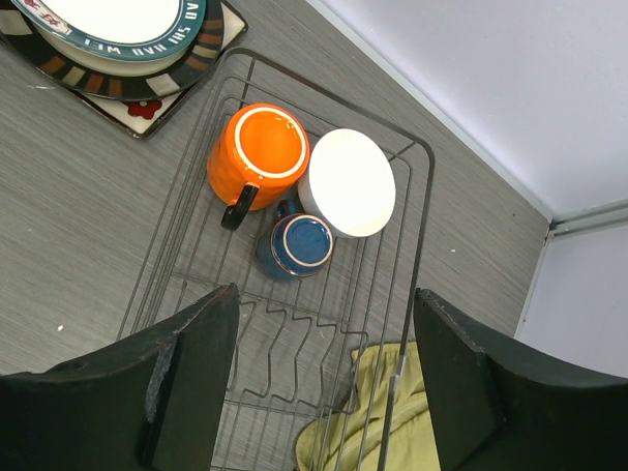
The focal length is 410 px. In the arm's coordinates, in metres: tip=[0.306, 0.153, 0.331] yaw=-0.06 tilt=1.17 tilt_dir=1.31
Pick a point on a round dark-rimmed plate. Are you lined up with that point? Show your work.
Round dark-rimmed plate: at (19, 31)
Spot straight below the gripper: (205, 331)
Gap right in the picture ≈ -0.194 m
Gap up in the picture ≈ 0.265 m
Picture right, in the arm's axes = (cos(yaw), sin(yaw)) = (cos(-0.06), sin(-0.06)) = (0.998, -0.060)
Picture up, in the arm's axes = (-sin(yaw), cos(yaw)) = (0.060, 0.998)
Move = gap right * picture right + gap up * picture up = -0.194 * (0.998, -0.060) + 0.265 * (0.060, 0.998) = (-0.178, 0.276) m
New position = tip + move = (0.306, 0.153) + (-0.178, 0.276) = (0.128, 0.429) m
Distance to move = sqrt((-0.178)^2 + 0.276^2) = 0.328 m
Lined up (within 0.02 m)? 0.328 >= 0.02, so no
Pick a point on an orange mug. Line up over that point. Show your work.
Orange mug: at (261, 154)
Spot straight below the gripper: (205, 331)
Gap right in the picture ≈ 0.022 m
Gap up in the picture ≈ 0.156 m
Picture right, in the arm's axes = (cos(yaw), sin(yaw)) = (cos(-0.06), sin(-0.06)) = (0.998, -0.060)
Picture up, in the arm's axes = (-sin(yaw), cos(yaw)) = (0.060, 0.998)
Move = gap right * picture right + gap up * picture up = 0.022 * (0.998, -0.060) + 0.156 * (0.060, 0.998) = (0.031, 0.154) m
New position = tip + move = (0.306, 0.153) + (0.031, 0.154) = (0.337, 0.307) m
Distance to move = sqrt(0.031^2 + 0.154^2) = 0.157 m
Lined up before moving (within 0.02 m)? 0.157 >= 0.02, so no
